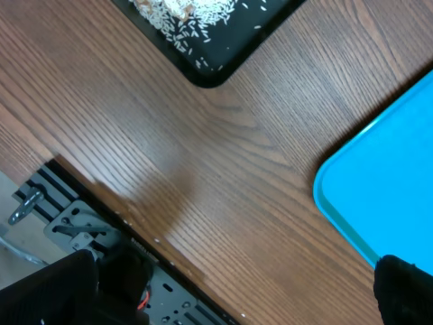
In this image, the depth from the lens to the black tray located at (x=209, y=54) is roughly 0.303 m.
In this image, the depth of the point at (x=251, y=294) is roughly 0.410 m.
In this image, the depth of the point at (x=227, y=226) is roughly 0.376 m.
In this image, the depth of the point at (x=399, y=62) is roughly 0.299 m.
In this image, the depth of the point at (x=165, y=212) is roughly 0.373 m.
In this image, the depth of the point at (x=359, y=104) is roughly 0.316 m.
